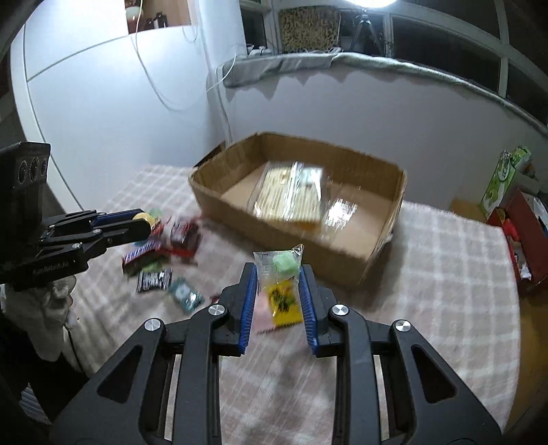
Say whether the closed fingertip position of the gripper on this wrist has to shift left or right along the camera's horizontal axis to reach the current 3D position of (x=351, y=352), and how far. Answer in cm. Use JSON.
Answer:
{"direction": "right", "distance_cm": 2.4}

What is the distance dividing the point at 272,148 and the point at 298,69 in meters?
0.396

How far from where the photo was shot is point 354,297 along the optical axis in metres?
0.194

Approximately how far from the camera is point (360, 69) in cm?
47.7

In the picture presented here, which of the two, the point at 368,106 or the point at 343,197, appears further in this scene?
the point at 368,106

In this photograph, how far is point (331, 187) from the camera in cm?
31.5

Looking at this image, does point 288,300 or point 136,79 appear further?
point 136,79

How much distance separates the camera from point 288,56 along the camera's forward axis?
52.9cm

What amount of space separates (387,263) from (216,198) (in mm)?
212

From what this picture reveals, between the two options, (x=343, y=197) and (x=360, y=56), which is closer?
(x=343, y=197)

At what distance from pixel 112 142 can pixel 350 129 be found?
2.334ft

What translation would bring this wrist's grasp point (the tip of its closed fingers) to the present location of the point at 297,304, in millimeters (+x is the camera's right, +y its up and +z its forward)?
(21, -51, 67)

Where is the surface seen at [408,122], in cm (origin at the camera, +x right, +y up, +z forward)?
(42.0, 29.6, 52.1)

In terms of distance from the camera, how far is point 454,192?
58.5 centimetres

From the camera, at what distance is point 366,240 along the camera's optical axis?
23.6 centimetres

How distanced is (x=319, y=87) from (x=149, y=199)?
0.579 metres

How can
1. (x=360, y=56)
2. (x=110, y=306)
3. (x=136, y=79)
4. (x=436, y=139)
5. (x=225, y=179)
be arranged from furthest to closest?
(x=436, y=139) → (x=360, y=56) → (x=136, y=79) → (x=225, y=179) → (x=110, y=306)

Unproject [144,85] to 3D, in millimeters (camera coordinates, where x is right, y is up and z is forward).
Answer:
(-369, 369, 426)

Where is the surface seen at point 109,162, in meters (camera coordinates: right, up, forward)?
(-0.423, 0.138, 0.404)

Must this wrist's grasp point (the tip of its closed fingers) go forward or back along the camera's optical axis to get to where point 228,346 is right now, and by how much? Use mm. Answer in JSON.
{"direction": "back", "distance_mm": 64}

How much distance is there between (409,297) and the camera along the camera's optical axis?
180 mm

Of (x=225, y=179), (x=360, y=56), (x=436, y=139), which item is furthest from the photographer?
(x=436, y=139)

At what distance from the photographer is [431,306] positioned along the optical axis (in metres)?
0.165

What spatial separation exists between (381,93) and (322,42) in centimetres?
76.7

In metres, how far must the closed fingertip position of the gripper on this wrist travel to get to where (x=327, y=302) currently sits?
0.047

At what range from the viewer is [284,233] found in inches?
7.60

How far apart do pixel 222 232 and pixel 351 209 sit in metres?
0.178
